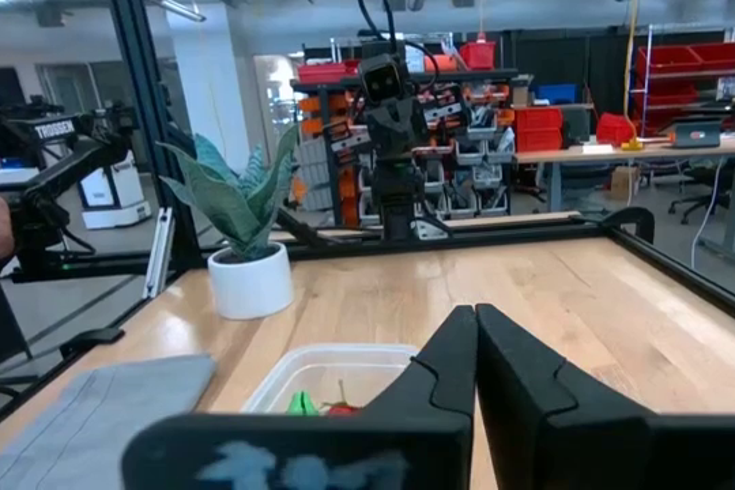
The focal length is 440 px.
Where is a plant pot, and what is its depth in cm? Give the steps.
Pixel: (253, 293)
Edge pixels: (213, 286), (290, 278)
Size in pixels = √((290 - 213)² + (286 - 278)²) = 77 px
True size ≈ 9.2 cm
Depth = focal length × true size / size in pixels = 440 × 9.2 / 77 = 52.6 cm
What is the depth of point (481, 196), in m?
2.357
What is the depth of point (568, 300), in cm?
54.4
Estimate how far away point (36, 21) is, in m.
3.962
